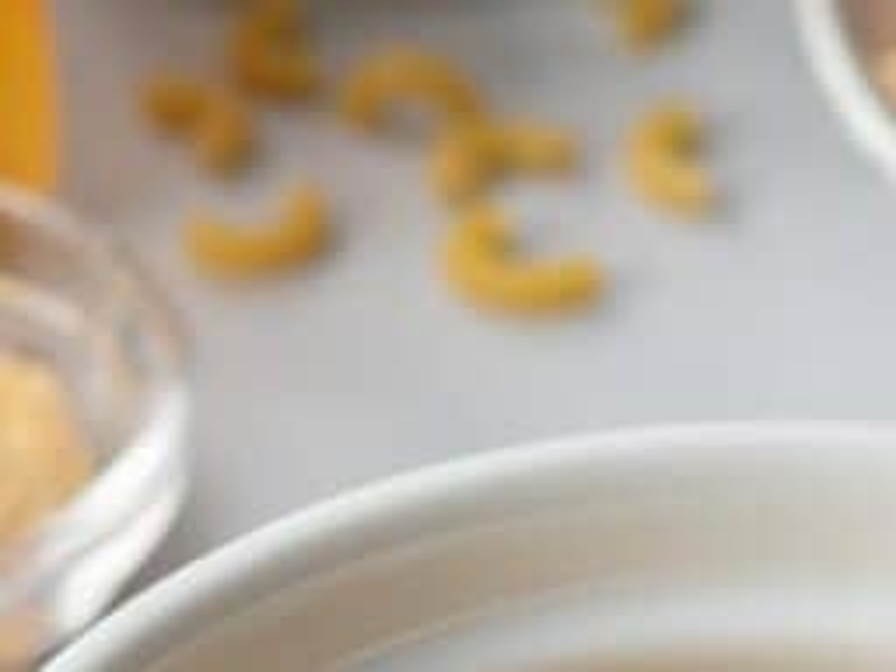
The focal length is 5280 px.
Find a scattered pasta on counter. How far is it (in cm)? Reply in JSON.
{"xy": [512, 271], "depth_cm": 77.9}
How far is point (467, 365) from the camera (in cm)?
77.0
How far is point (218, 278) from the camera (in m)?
0.788
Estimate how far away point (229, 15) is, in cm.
84.1
